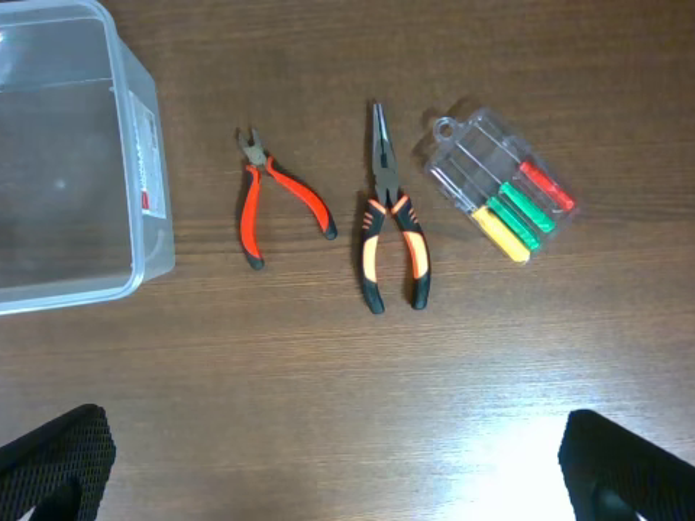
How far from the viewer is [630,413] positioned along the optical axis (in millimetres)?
401

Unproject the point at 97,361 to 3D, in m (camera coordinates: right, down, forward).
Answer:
(-0.209, 0.084, 0.385)

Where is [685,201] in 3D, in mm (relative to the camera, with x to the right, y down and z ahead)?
(283, -49, 397)

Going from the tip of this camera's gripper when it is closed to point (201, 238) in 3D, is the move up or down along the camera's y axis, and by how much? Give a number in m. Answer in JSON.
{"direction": "up", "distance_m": 0.053}

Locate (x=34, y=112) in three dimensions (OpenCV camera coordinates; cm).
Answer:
(-25.8, -12.2, 37.6)

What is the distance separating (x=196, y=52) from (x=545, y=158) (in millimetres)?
300

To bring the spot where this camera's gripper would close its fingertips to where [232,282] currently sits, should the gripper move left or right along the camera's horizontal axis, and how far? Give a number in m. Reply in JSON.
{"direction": "left", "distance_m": 0.093}

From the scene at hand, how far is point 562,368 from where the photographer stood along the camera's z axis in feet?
1.31

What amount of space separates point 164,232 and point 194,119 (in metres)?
0.10

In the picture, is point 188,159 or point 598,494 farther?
point 188,159

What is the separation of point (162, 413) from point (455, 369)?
247mm

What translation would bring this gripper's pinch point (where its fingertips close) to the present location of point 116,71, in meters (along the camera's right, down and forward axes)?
(-0.140, -0.151, 0.190)

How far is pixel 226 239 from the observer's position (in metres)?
0.39

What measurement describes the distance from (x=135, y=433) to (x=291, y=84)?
0.32 m

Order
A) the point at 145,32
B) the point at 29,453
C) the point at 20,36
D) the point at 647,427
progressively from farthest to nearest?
the point at 647,427 > the point at 145,32 > the point at 20,36 > the point at 29,453

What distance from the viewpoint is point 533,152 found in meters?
0.39

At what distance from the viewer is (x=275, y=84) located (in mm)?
383

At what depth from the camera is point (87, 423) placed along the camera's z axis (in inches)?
3.37

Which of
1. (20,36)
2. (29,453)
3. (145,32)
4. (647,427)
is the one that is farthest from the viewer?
(647,427)

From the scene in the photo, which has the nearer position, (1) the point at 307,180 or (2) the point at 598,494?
(2) the point at 598,494

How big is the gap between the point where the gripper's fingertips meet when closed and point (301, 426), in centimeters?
31.8

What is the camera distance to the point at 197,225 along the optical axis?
1.261 feet

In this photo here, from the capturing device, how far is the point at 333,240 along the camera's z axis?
38.8 centimetres

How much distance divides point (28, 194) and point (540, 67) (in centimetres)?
43.6

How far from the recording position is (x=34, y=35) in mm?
341

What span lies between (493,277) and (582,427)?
12.37 inches

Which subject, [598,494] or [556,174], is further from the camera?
[556,174]
